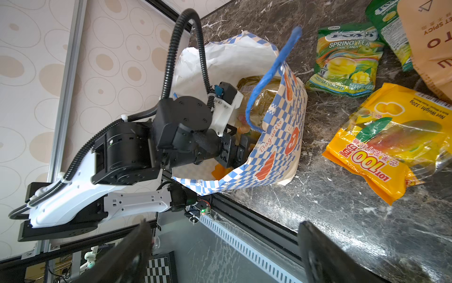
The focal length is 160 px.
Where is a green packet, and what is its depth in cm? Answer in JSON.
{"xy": [350, 45], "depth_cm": 32.8}
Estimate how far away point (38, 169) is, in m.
0.543
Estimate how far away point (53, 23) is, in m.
0.534
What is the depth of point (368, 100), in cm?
29.1
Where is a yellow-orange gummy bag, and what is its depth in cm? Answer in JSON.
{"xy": [391, 145], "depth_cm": 26.6}
